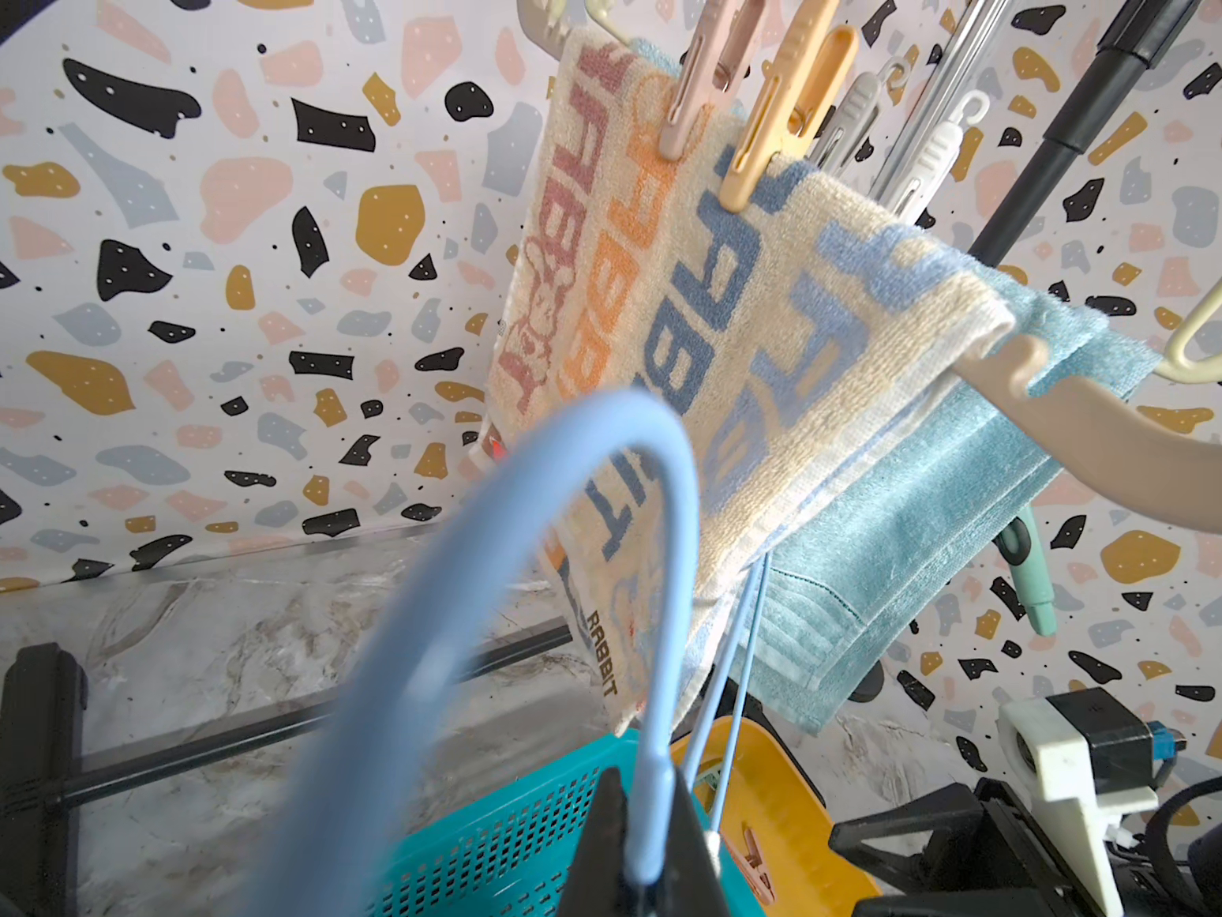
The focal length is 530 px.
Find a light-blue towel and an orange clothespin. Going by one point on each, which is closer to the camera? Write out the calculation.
Light-blue towel: at (866, 564), depth ≈ 29.7 cm
Orange clothespin: at (803, 80), depth ≈ 17.6 cm
Comparison: 17.6 < 29.7
Closer: orange clothespin
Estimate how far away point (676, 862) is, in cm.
7.1
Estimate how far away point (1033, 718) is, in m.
0.24
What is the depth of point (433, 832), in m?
0.34
